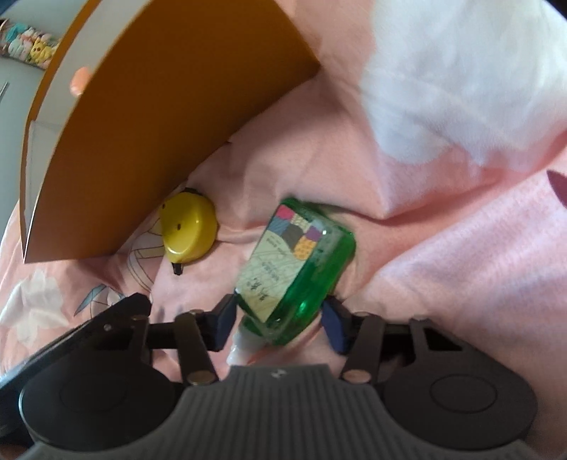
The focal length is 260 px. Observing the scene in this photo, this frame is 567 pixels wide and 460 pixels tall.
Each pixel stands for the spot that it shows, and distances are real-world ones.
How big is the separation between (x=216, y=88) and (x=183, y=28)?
1.98 inches

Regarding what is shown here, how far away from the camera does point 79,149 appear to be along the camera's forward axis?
116 millimetres

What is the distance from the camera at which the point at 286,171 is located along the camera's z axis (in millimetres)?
152

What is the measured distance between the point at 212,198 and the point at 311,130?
0.286ft

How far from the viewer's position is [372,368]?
0.061 metres

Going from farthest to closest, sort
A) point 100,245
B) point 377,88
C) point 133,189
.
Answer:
point 100,245
point 133,189
point 377,88

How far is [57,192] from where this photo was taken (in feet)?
0.433

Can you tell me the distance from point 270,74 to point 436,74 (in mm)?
100

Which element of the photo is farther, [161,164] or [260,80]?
[161,164]

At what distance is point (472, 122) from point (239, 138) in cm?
14.7

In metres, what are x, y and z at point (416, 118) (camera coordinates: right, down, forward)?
(0.058, -0.051, 0.094)

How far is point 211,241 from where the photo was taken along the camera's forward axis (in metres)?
0.192

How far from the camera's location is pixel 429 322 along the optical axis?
0.086m

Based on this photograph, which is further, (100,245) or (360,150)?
(100,245)

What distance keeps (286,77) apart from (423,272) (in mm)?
139

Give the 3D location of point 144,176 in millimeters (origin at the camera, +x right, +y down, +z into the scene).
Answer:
(-102, -47, 178)

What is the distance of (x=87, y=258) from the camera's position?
24.2 cm

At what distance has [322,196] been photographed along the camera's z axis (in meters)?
0.145

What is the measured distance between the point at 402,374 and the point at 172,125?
0.169 metres

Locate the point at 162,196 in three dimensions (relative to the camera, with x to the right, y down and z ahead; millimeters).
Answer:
(-103, -37, 216)

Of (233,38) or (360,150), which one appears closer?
(233,38)

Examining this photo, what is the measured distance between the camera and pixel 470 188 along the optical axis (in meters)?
0.106

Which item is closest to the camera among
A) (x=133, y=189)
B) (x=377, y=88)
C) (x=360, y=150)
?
(x=377, y=88)
